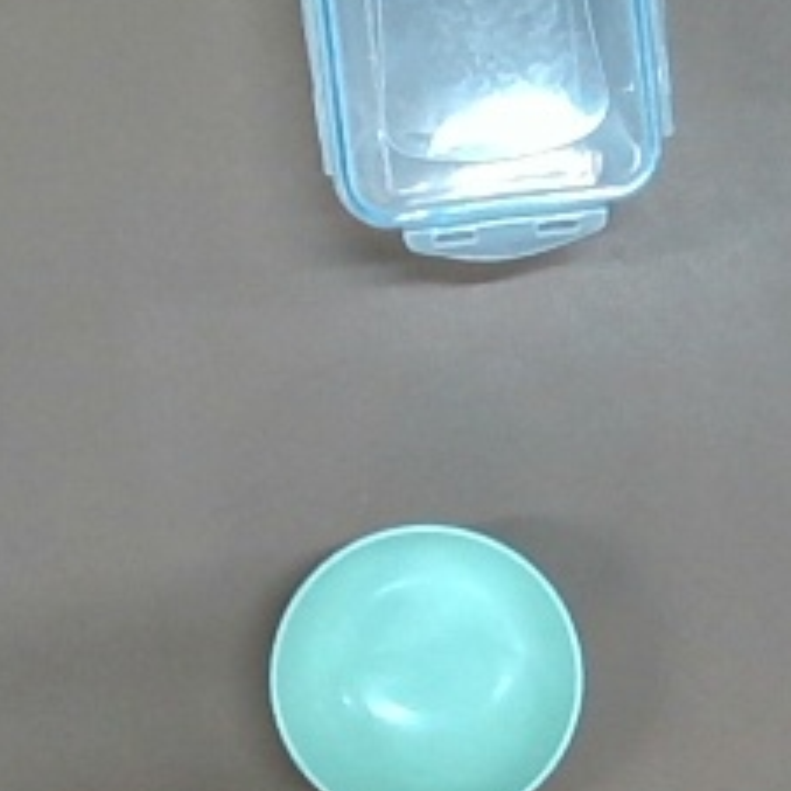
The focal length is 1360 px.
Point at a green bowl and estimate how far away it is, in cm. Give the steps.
Location: (425, 652)
Edges: (271, 679), (582, 679)
Span in the image = 582 - 271 = 311 px
Physical span: about 14.0 cm
Depth = focal length * physical span / span in the image = 1360 * 14.0 / 311 = 61.2 cm
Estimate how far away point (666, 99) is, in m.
0.545
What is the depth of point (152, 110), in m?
0.601
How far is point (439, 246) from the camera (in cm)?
55.6
